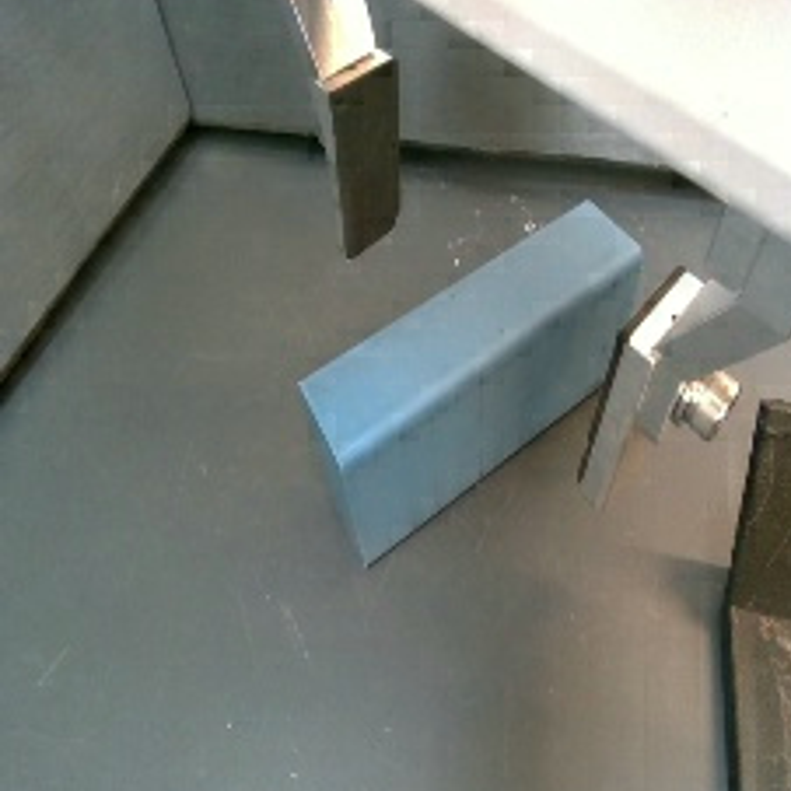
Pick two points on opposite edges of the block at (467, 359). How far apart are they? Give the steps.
Real span ≈ 4.6 cm
Edges: (427, 306), (528, 440)
Span in pixels = √((528 − 427)² + (440 − 306)²) = 168 px
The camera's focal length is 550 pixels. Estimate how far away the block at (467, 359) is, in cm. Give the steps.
Depth = focal length × real span / span in pixels = 550 × 4.6 / 168 = 15.1 cm
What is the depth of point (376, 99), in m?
0.12
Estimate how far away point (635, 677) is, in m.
0.14
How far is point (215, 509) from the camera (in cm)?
17.4
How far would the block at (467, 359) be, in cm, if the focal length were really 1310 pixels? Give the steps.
Depth = focal length × real span / span in pixels = 1310 × 4.6 / 168 = 35.9 cm
